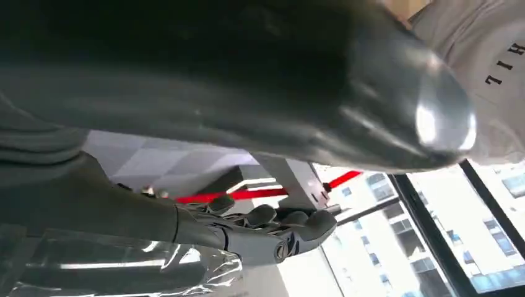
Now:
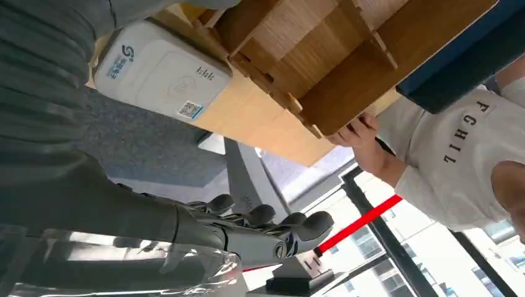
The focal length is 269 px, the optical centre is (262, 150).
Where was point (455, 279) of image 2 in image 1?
[464, 228]
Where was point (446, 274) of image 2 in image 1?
[456, 223]
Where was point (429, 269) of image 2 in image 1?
[438, 217]
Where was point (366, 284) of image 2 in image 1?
[375, 225]
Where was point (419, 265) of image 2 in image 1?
[430, 212]
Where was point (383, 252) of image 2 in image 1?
[396, 195]
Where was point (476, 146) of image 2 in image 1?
out of view
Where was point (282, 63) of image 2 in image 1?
out of view
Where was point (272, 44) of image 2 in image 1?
out of view
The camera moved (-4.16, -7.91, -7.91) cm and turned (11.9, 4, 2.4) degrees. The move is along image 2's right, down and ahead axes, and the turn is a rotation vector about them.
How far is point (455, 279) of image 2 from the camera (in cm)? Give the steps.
Match in image 1: (464, 228)
Lens distortion: small
Without the rotation = (464, 228) rotated by (-11.9, -4, -2.4) degrees = (455, 279)
Shift in x = 455 - 455 = 0 px, too small to triangulate
Estimated depth ≈ 269.6 cm
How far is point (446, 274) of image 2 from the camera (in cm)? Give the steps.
Match in image 1: (456, 223)
Lens distortion: small
Without the rotation = (456, 223) rotated by (-11.9, -4, -2.4) degrees = (446, 274)
Shift in x = 446 - 446 = 0 px, too small to triangulate
Estimated depth ≈ 275.1 cm
